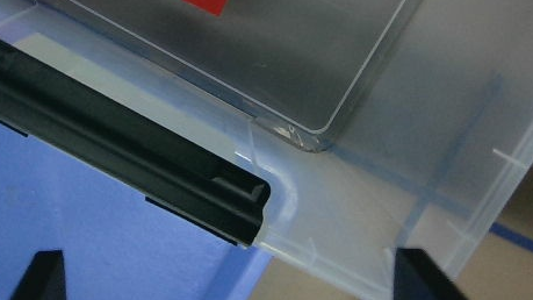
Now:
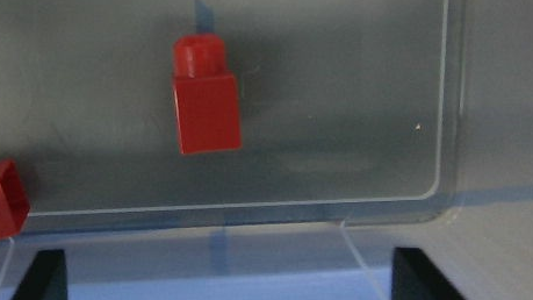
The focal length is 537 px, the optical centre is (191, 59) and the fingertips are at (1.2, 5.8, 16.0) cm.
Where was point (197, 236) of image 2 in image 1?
[155, 72]
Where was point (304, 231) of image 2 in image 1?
[224, 107]
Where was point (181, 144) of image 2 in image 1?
out of view
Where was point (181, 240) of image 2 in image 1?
[144, 67]
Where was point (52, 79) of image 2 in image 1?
out of view
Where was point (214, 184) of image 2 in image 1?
[185, 43]
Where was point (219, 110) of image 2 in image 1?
out of view
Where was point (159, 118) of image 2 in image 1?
out of view
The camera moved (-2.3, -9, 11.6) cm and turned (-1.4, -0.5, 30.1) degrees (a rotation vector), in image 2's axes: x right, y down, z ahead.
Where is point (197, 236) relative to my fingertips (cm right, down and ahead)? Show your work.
In image 1: (155, 72)
Lens distortion: small
With the camera's turn undone = (155, 72) rotated by (1.4, 0.5, -30.1) degrees = (168, 75)
Shift in y = 75 − 236 = -161 px
Pixels from centre = 75 − 59 = 16 px
Depth = (focal length × move down − pixels from centre × move ahead) ÷ shift = (537 × (-9) − 16 × 11.6) ÷ (-161) = (-4833 − 185.6) ÷ (-161) = -5018.6 ÷ (-161) = 31.2 cm
Right of the camera = (x − centre x) × depth ÷ focal length = (197 − 191) × 31.2 ÷ 537 = 0.3 cm
Down from the camera = (y − centre y) × depth ÷ focal length = (236 − 59) × 31.2 ÷ 537 = 10.3 cm
From the fingertips = (right, down, depth) − fingertips = (0.3, 10.3, 31.2) − (1.2, 5.8, 16.0) = (-0.9, 4.5, 15.2) cm
Between the fingers? no
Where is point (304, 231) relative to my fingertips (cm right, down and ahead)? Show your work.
In image 1: (224, 107)
Lens distortion: small
With the camera's turn undone = (224, 107) rotated by (1.4, 0.5, -30.1) degrees = (245, 70)
Shift in y = 70 − 231 = -161 px
Pixels from centre = 70 − 59 = 11 px
Depth = (focal length × move down − pixels from centre × move ahead) ÷ shift = (537 × (-9) − 11 × 11.6) ÷ (-161) = (-4833 − 127.6) ÷ (-161) = -4960.6 ÷ (-161) = 30.8 cm
Right of the camera = (x − centre x) × depth ÷ focal length = (304 − 191) × 30.8 ÷ 537 = 6.5 cm
Down from the camera = (y − centre y) × depth ÷ focal length = (231 − 59) × 30.8 ÷ 537 = 9.9 cm
From the fingertips = (right, down, depth) − fingertips = (6.5, 9.9, 30.8) − (1.2, 5.8, 16.0) = (5.3, 4.1, 14.8) cm
Between the fingers? no
